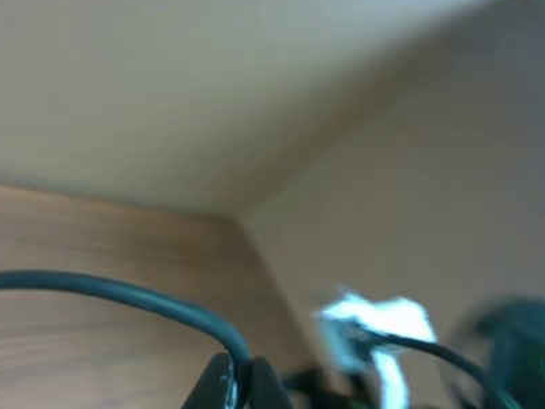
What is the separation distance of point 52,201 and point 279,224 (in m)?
0.57

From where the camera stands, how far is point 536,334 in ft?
0.75

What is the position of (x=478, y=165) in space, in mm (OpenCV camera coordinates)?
(404, -75, 894)

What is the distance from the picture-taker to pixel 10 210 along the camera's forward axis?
0.58 m

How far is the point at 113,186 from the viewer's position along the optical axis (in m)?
0.76

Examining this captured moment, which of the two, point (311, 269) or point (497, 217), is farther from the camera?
point (311, 269)

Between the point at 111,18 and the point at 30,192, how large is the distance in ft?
0.97

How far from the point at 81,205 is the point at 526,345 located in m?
0.65

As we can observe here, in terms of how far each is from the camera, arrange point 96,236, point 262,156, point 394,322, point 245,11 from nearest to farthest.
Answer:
point 394,322 → point 245,11 → point 96,236 → point 262,156

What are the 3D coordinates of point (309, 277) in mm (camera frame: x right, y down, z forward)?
(87, 172, 1042)

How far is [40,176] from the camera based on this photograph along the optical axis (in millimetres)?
645

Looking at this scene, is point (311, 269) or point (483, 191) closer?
point (483, 191)

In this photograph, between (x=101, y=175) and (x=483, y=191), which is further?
(x=483, y=191)

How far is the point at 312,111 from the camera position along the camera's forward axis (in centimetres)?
89.9

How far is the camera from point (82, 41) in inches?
19.82

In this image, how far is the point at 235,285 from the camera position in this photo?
0.92 m

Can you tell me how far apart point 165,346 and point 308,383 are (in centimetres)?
40.0

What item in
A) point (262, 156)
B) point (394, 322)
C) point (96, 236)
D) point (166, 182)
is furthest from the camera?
point (262, 156)

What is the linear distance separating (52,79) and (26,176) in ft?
0.59

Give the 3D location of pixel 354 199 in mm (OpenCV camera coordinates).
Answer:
(184, -10, 1012)

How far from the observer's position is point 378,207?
98.3 centimetres

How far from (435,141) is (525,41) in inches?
9.38

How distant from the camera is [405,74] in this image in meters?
0.97
